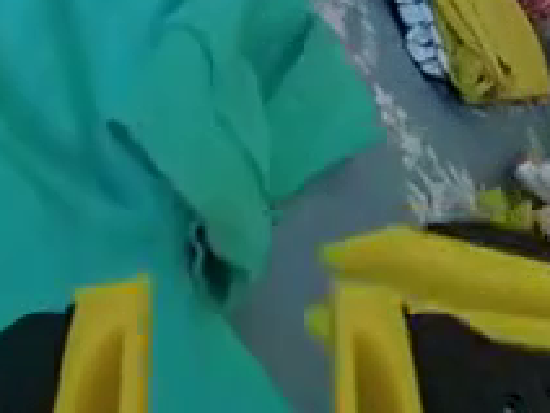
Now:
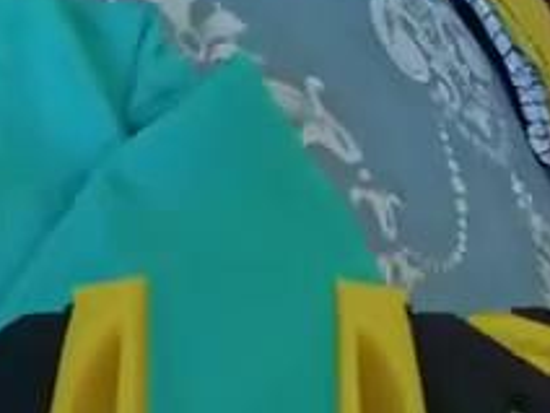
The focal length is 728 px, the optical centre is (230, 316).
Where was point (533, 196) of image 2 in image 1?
[407, 111]
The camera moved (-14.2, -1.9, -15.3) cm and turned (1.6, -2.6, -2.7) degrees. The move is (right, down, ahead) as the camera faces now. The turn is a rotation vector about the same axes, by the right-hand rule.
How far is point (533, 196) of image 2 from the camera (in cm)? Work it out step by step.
Same point in image 1: (407, 111)
Lens distortion: too large to triangulate
Depth by eye ~ 74.5 cm
